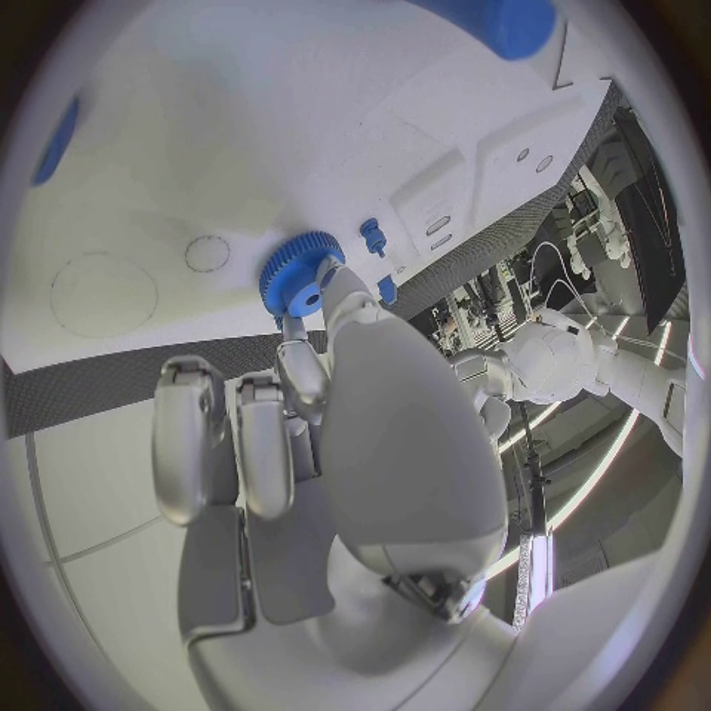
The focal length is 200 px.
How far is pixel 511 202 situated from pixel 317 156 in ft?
0.754

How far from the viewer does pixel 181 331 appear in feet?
0.400

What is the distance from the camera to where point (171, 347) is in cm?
13.5

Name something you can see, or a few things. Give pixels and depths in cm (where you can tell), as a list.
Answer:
- board [177, 165]
- gear [301, 274]: 12.3 cm

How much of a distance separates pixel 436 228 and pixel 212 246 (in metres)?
0.173

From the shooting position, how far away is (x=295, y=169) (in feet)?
0.233

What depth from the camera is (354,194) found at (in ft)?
0.326

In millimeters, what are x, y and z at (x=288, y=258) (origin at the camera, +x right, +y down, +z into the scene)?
(-36, -46, 111)

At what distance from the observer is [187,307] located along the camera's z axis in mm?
106

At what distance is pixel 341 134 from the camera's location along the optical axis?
6.4 cm

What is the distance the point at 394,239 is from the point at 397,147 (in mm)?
83

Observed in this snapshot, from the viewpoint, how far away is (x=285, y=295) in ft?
0.420

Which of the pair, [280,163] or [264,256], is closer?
[280,163]

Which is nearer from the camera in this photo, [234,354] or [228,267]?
[228,267]

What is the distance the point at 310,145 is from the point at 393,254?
13.4cm

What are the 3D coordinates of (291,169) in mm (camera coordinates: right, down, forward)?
(-25, -64, 70)

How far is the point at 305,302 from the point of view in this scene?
0.135 metres

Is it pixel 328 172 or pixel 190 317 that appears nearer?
pixel 328 172
